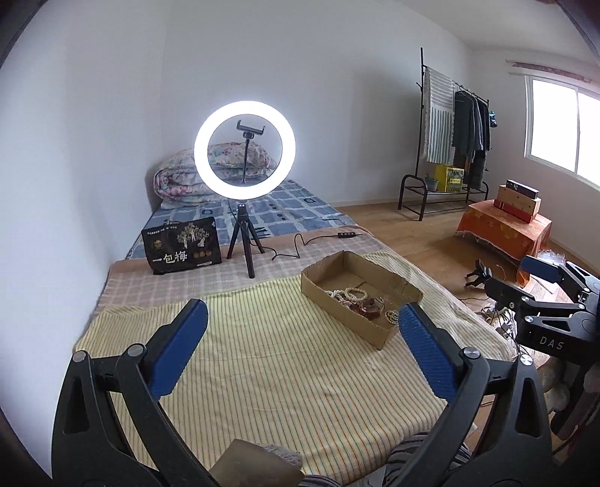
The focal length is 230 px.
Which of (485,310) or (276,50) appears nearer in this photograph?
(485,310)

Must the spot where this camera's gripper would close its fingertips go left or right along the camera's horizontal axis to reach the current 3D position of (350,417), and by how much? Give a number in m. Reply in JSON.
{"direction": "right", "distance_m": 0.079}

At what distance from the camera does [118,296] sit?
1.594 ft

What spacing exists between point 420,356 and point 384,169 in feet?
7.803

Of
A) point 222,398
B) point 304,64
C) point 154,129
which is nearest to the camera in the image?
point 222,398

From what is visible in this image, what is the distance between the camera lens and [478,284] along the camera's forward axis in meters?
0.979

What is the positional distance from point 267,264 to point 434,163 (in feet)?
7.273

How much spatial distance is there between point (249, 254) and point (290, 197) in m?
0.816

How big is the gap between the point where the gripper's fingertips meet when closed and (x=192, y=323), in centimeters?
6.3

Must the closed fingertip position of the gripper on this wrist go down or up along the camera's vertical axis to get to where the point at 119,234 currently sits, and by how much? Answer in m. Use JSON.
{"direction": "up", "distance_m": 0.043}

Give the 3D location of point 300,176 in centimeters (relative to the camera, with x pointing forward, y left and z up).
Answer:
(194.1, 0.7, 52.0)

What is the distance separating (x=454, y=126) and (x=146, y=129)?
265.0cm

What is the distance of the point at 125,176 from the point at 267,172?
0.818m

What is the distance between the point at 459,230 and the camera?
156.5 cm

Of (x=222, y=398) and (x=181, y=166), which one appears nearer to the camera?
(x=222, y=398)

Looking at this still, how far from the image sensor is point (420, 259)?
132.7cm

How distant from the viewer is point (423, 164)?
2042 millimetres

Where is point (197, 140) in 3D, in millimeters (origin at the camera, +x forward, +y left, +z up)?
(475, 247, 229)

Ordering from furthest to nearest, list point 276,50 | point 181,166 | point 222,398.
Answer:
1. point 276,50
2. point 181,166
3. point 222,398

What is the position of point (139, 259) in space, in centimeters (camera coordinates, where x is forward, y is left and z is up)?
(65.4, 55.6, -7.7)

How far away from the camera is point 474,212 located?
4.653ft

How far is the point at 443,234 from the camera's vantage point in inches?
65.43

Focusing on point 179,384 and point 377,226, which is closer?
point 179,384

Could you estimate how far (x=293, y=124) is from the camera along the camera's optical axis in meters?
1.729

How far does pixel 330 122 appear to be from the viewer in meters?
1.816

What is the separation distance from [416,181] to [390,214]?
49.5 cm

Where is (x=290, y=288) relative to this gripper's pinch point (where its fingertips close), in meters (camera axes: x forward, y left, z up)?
(0.447, 0.026, -0.097)
